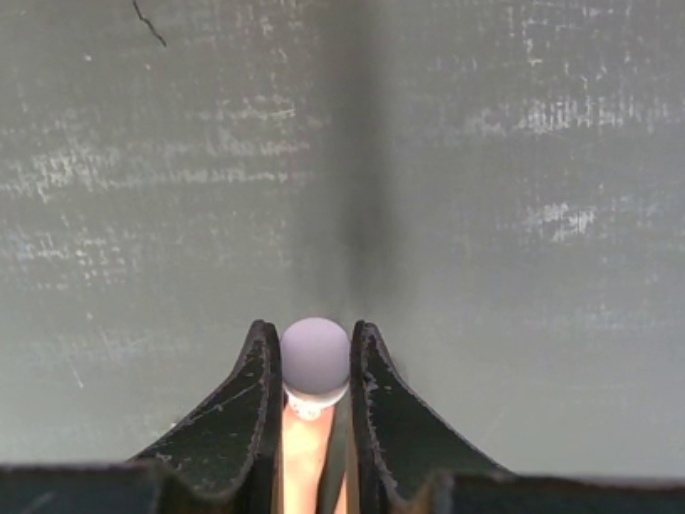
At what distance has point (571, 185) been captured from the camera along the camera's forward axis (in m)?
0.159

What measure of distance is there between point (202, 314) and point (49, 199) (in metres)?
0.051

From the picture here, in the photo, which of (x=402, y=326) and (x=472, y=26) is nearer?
(x=472, y=26)

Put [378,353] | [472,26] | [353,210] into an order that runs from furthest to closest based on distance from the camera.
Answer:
[353,210] → [472,26] → [378,353]

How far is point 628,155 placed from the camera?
15.5 centimetres

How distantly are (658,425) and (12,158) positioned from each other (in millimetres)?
190

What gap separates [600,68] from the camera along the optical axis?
0.482ft

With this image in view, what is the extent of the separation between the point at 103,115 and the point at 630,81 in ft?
0.411

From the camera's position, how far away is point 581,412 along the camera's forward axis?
0.610 ft

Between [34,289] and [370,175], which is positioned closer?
[370,175]

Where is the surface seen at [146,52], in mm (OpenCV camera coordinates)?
(-46, -48, 154)

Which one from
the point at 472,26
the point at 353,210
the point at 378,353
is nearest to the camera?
the point at 378,353

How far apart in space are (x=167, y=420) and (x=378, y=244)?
0.088 meters

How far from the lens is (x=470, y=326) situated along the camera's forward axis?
0.582 feet

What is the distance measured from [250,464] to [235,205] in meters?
0.103

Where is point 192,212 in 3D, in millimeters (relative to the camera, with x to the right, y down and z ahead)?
(-39, -12, 171)

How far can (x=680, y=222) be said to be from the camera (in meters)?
0.160

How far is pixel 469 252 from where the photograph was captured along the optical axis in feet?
0.553

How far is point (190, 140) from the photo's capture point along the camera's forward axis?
16.2 centimetres

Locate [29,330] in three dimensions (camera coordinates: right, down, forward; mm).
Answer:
(-91, 21, 191)

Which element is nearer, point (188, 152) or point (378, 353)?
point (378, 353)

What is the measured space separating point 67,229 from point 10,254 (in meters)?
0.020

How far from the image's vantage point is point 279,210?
168 mm
